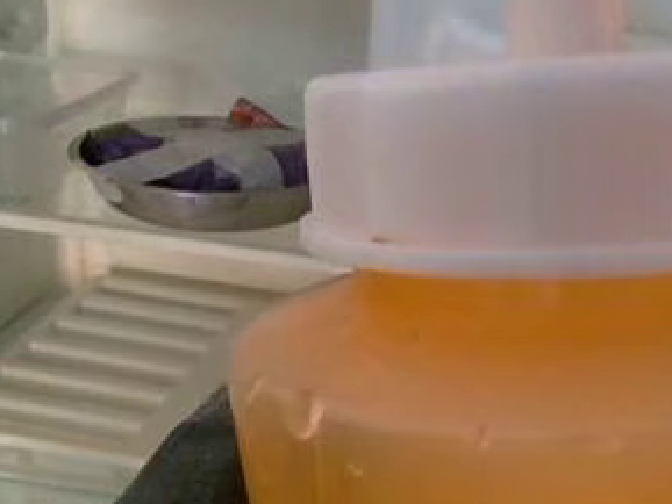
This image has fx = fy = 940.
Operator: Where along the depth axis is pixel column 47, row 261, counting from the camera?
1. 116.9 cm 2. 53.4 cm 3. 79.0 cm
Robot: 3
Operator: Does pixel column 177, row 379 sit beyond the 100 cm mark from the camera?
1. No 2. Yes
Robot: 1
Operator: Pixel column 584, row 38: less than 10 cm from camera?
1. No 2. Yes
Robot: 2
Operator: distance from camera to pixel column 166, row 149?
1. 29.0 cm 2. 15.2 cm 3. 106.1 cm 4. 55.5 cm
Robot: 4
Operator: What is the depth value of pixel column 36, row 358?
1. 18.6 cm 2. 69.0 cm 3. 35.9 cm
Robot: 2
